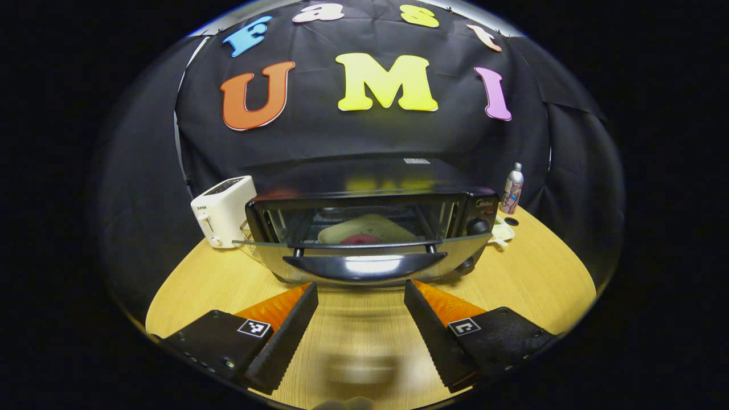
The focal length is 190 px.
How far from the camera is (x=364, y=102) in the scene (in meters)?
0.472

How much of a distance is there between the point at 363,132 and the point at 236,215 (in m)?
0.444

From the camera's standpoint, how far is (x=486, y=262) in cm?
28.5

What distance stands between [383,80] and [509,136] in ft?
1.788

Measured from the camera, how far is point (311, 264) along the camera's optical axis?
0.142 meters

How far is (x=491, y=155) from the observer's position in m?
0.540

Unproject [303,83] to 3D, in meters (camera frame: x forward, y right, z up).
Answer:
(0.433, -0.196, 0.463)

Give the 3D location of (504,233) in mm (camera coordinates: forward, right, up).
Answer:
(337, 337, -65)

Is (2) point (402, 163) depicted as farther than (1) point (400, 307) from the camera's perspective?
Yes

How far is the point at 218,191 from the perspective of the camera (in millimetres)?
345

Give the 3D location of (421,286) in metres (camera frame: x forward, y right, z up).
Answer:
(0.128, 0.046, -0.070)

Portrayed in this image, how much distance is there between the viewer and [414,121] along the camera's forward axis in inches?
19.61

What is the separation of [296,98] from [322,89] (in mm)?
90

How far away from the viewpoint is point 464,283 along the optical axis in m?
0.253

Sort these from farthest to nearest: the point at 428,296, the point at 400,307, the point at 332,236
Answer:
1. the point at 332,236
2. the point at 400,307
3. the point at 428,296

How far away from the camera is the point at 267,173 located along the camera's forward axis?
53.5 centimetres

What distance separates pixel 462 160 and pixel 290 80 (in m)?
0.672

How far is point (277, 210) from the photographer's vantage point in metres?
0.233

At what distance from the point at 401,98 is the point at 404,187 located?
1.523 feet

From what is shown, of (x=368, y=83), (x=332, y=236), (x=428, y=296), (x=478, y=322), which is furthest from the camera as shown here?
(x=368, y=83)

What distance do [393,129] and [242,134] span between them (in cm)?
50.5

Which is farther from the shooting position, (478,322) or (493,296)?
(493,296)

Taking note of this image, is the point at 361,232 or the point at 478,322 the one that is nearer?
the point at 478,322
